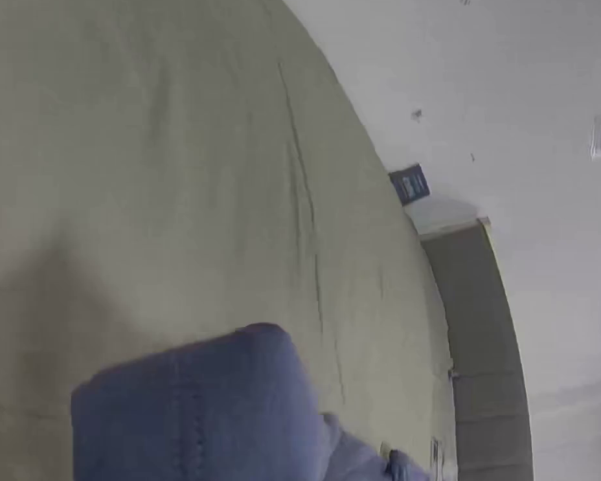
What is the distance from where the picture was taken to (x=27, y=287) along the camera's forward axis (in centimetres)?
11.3

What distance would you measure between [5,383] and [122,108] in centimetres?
16.3

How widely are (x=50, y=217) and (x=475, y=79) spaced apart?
4.291ft

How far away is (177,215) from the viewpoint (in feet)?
0.689

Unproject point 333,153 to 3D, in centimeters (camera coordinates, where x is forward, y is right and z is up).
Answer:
(60.3, 5.6, 14.4)

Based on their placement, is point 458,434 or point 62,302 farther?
point 458,434

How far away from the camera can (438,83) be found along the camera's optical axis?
1127mm

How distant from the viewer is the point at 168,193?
20.7 cm

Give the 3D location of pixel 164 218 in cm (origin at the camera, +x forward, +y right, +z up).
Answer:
(19.8, -7.5, 1.4)

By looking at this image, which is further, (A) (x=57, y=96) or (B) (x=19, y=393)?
(A) (x=57, y=96)

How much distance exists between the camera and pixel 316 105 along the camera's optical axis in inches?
24.57

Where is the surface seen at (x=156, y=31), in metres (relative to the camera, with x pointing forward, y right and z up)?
(0.254, -0.102, 0.174)

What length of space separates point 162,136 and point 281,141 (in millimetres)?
201

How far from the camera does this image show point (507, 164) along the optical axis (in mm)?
1368

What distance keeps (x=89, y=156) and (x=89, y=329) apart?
87 millimetres

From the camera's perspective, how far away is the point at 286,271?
0.318 m

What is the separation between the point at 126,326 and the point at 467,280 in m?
1.474

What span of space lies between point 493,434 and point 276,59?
123.4cm

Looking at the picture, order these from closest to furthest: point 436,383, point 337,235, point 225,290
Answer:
point 225,290
point 337,235
point 436,383

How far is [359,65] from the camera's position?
1.086 m

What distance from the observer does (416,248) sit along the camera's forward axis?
1.310 m

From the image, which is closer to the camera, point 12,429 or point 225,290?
point 12,429

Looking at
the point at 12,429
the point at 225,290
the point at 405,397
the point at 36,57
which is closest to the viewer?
the point at 12,429
